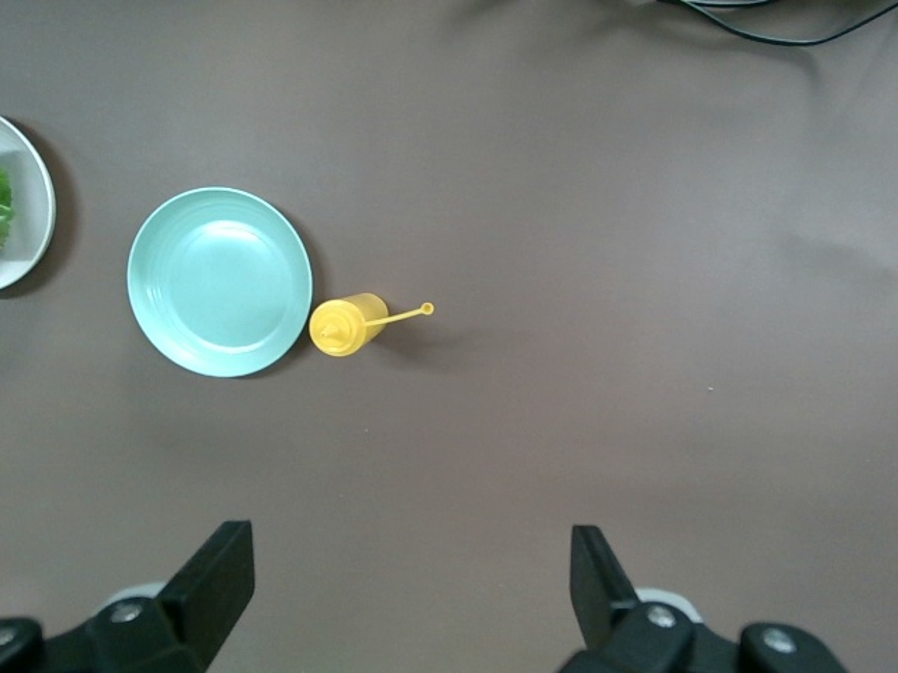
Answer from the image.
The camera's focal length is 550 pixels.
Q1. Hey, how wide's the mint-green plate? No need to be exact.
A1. 20 cm.

